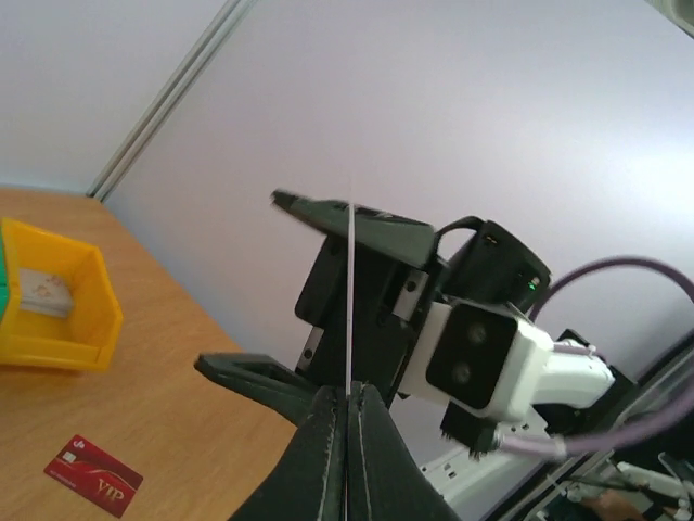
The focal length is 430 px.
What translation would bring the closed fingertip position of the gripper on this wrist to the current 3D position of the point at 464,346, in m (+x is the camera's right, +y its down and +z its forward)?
(0.052, 0.005, 0.090)

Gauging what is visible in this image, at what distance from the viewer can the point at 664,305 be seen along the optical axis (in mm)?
695

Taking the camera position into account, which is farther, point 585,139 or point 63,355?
point 585,139

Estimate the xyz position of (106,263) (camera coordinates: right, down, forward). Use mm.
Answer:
(-402, 10, 716)

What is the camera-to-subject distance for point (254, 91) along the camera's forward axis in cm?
81.6

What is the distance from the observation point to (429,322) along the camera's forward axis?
0.225m

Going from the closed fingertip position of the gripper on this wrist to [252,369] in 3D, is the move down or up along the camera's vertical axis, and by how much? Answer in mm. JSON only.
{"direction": "down", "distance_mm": 21}

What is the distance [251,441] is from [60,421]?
0.263m

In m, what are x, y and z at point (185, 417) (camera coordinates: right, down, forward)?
(-0.213, 0.216, 0.569)

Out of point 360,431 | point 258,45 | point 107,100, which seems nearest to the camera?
point 360,431

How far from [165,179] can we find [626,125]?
849 mm

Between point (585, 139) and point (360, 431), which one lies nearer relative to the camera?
point (360, 431)

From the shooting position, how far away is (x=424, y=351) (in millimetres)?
219

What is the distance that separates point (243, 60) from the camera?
2.682 feet

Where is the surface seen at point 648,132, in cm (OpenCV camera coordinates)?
(50.0, -20.3, 68.7)

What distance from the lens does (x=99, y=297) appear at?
0.536 metres

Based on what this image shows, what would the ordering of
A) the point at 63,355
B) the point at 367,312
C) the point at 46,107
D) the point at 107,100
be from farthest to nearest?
the point at 107,100 > the point at 46,107 > the point at 63,355 > the point at 367,312

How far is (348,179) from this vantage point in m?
0.784

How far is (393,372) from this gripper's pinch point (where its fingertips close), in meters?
0.117

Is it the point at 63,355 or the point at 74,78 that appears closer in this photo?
the point at 63,355

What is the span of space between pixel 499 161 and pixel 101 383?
27.00 inches

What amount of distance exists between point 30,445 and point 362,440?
473 mm

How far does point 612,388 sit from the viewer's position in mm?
458

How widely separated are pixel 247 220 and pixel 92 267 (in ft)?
1.025

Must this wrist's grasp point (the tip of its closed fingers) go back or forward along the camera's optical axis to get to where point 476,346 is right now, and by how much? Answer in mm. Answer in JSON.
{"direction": "forward", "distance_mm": 86}

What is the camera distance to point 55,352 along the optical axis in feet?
1.490

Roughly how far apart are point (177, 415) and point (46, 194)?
481 millimetres
